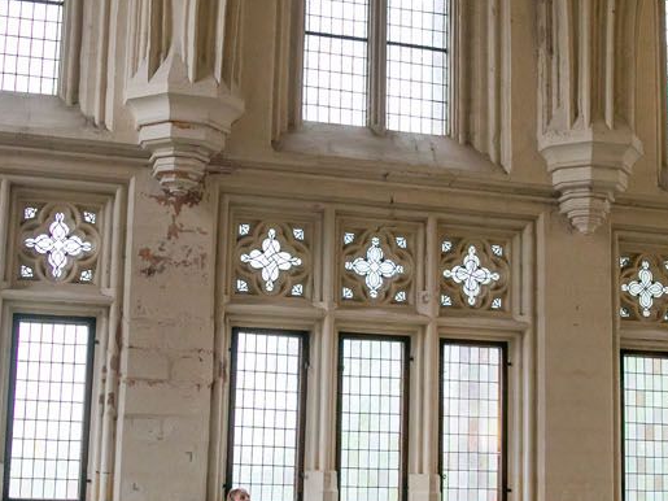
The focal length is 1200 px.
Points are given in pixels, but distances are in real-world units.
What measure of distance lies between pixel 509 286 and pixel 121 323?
3.57 meters

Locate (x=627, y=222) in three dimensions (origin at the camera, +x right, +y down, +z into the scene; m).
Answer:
(2.75, -0.26, 11.27)

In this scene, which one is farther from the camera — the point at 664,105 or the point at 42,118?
the point at 664,105

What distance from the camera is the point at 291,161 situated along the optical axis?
1030 centimetres

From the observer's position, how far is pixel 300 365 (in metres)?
10.3

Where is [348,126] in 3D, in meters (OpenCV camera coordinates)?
(0.13, -1.13, 10.96)

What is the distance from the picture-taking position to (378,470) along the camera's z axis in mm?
10341

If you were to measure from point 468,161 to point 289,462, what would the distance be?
3.19 metres

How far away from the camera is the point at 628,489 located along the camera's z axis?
36.1 ft

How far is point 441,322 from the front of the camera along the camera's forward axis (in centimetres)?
1062

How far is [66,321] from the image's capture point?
9844 mm

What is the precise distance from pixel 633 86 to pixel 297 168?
336 cm

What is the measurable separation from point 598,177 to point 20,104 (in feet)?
16.7

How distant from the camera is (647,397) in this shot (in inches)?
443

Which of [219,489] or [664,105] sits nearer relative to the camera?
[219,489]

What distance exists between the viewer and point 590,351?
10.8 metres

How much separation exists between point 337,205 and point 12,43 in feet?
10.3

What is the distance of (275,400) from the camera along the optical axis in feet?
33.5

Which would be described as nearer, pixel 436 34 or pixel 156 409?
pixel 156 409

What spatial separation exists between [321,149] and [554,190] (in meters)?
2.19

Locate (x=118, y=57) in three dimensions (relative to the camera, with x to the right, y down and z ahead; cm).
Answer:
(-184, -164, 1021)
